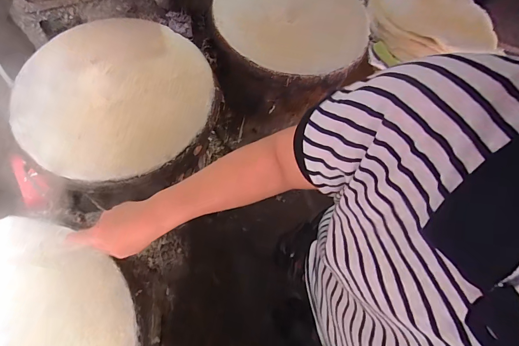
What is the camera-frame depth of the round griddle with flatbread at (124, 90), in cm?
59.5
